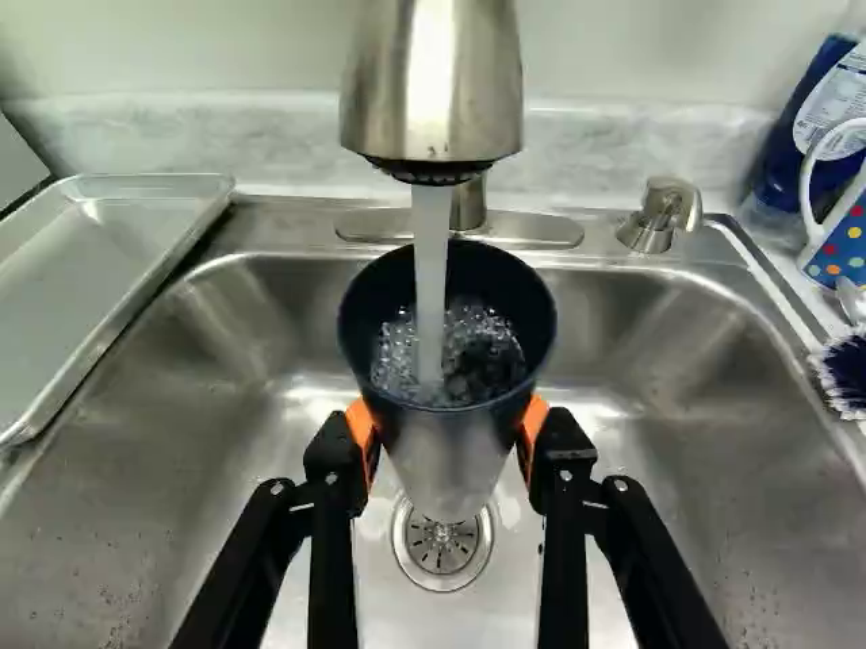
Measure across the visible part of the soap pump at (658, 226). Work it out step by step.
True size ~ 7.0 cm
Edges: (643, 252), (686, 182)
Size in pixels = sqrt((686 - 643)**2 + (252 - 182)**2) = 82 px
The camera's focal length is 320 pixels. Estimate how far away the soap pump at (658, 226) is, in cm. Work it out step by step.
Depth = focal length * true size / size in pixels = 320 * 7.0 / 82 = 27.3 cm
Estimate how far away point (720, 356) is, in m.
0.301
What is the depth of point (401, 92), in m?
0.076
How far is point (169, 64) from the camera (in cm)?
32.7
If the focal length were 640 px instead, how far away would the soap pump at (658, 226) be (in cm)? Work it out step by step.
Depth = focal length * true size / size in pixels = 640 * 7.0 / 82 = 54.6 cm
